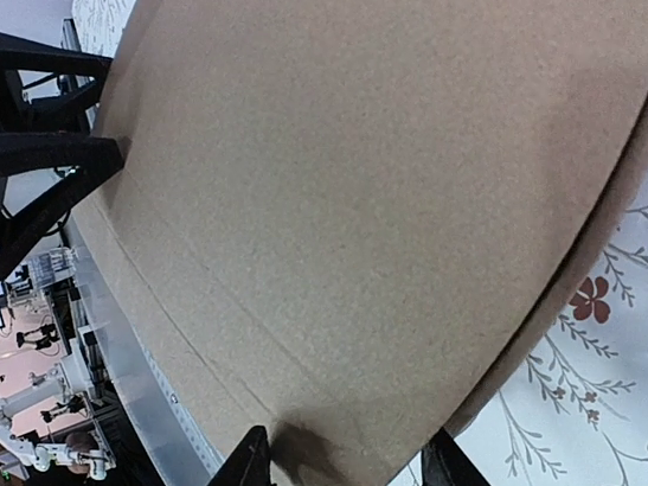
Q: how far away is pixel (432, 181) from the camera in this shot
A: 2.9 in
Q: From the camera's viewpoint, is pixel (10, 358) closer in than pixel (192, 234)?
A: no
Q: i need the depth for pixel (378, 379)
A: 3.2 in
Q: How far off is pixel (541, 307) from whoever took this picture?
A: 2.5 in
Q: how far away is pixel (614, 472) from the camera in this shot
A: 3.5 in
Q: Checking: how far is pixel (608, 370) from my camera right now?
A: 3.5 in
